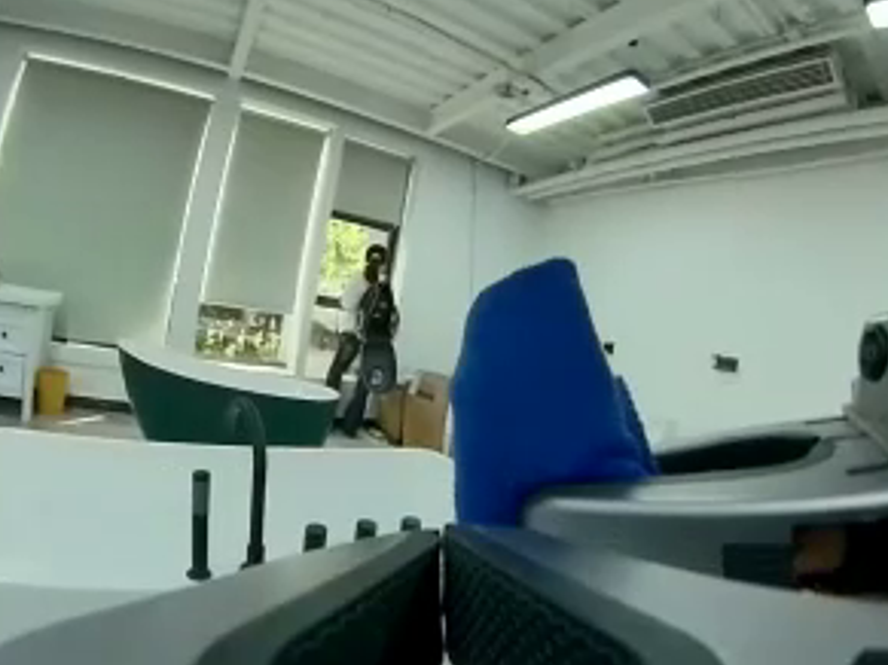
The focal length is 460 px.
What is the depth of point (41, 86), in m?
2.581
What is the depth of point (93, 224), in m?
2.910
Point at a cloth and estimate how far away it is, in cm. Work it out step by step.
Location: (538, 388)
Edge pixels: (453, 422), (607, 364)
Apparent size = √((607 - 453)² + (422 - 364)²) = 165 px
Actual size ≈ 4.9 cm
Depth = focal length × actual size / apparent size = 460 × 4.9 / 165 = 13.7 cm
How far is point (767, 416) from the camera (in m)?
2.727
